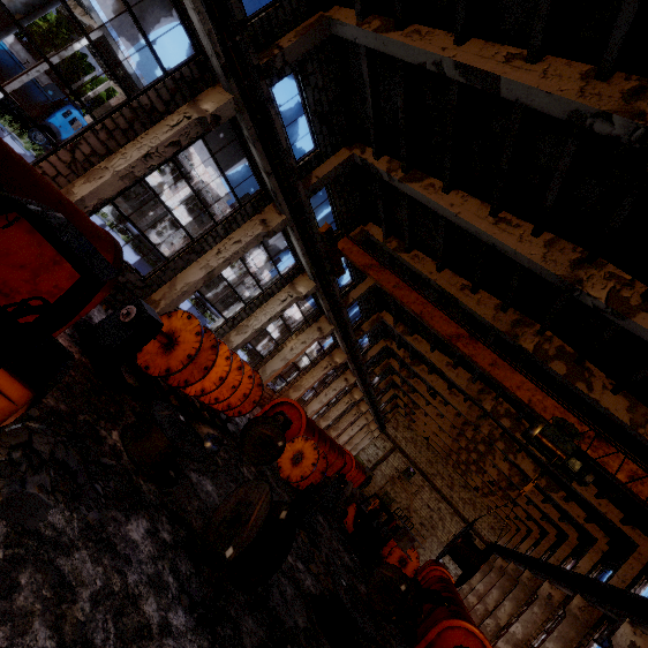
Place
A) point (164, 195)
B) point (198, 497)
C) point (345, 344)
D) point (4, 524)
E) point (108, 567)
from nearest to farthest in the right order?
point (4, 524) < point (108, 567) < point (198, 497) < point (345, 344) < point (164, 195)

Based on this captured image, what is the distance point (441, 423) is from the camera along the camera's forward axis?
3443 cm

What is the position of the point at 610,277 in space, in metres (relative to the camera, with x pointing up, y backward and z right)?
(1.20, -9.52, 7.32)

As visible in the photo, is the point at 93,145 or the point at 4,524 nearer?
the point at 4,524

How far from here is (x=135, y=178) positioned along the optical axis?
29.9 feet

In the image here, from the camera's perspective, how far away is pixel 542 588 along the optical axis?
21.0 meters

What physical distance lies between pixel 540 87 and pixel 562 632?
2151cm

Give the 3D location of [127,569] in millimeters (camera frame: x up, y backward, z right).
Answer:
(-3105, -4726, -2498)

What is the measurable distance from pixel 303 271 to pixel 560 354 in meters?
10.8

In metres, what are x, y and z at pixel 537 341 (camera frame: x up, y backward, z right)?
(-0.64, -13.63, 7.81)

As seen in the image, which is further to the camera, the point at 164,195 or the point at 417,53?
the point at 164,195

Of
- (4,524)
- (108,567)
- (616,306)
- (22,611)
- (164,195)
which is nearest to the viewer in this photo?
(22,611)

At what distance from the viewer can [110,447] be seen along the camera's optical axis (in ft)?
20.8

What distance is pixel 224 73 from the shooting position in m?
8.67

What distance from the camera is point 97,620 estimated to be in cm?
389

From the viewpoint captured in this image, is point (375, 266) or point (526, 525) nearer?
point (375, 266)

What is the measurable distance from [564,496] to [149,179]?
120 feet

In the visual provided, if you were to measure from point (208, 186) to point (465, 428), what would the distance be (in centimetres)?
3015

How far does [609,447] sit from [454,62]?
11.1 meters

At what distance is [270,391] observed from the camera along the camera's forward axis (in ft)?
75.8

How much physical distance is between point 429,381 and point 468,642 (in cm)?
1587

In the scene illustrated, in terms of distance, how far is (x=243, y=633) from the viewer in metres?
5.88

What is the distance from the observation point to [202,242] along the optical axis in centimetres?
1264
